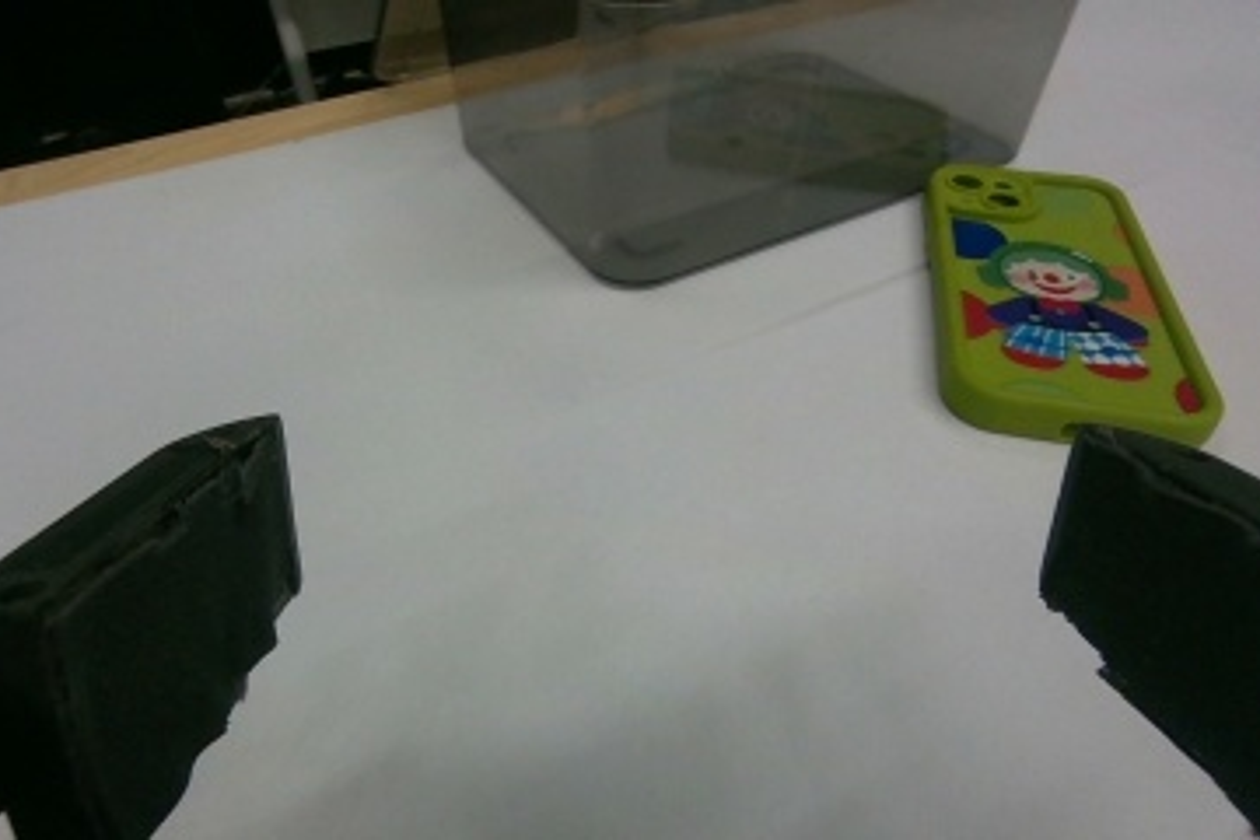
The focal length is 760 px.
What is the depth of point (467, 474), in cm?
22.2
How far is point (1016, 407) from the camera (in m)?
0.223
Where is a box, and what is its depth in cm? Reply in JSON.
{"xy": [694, 127], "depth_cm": 24.8}
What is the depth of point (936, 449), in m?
0.224
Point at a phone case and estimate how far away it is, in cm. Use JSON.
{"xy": [1069, 351], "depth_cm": 23.8}
